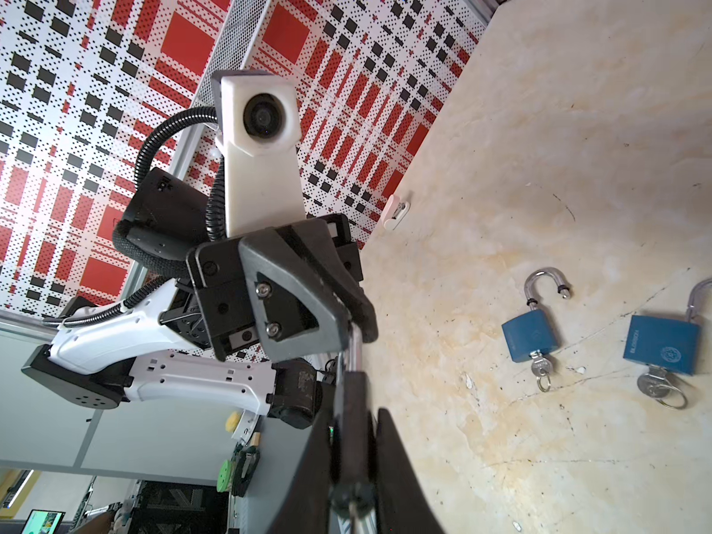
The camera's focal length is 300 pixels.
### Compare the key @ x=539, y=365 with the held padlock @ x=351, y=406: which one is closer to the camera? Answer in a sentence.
The key @ x=539, y=365 and the held padlock @ x=351, y=406 differ in depth, and the closer of them is the held padlock.

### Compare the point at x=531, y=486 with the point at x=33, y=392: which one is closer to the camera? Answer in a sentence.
The point at x=531, y=486 and the point at x=33, y=392 differ in depth, and the closer of them is the point at x=531, y=486.

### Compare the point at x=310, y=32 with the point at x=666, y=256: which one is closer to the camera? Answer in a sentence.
The point at x=310, y=32 and the point at x=666, y=256 differ in depth, and the closer of them is the point at x=666, y=256.

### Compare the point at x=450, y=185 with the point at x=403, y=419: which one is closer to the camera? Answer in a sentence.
The point at x=450, y=185 and the point at x=403, y=419 differ in depth, and the closer of them is the point at x=403, y=419.

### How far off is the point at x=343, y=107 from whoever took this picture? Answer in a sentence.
The point at x=343, y=107 lies at roughly 65.5 centimetres from the camera.

